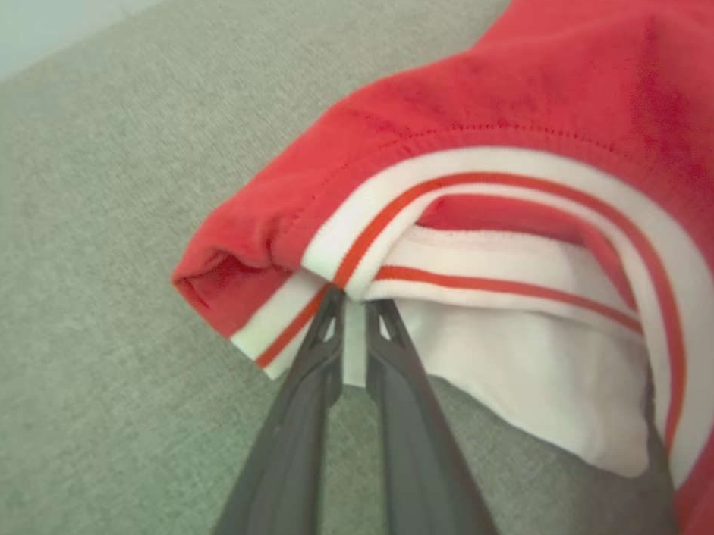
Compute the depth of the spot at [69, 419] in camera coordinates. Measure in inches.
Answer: The spot at [69, 419] is at a depth of 4.2 in.
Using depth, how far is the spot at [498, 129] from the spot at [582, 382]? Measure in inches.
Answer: The spot at [498, 129] and the spot at [582, 382] sit about 3.3 in from each other.
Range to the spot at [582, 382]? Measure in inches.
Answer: The photo places the spot at [582, 382] at a depth of 4.3 in.
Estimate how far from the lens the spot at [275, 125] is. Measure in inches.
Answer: The spot at [275, 125] sits 6.3 in from the camera.
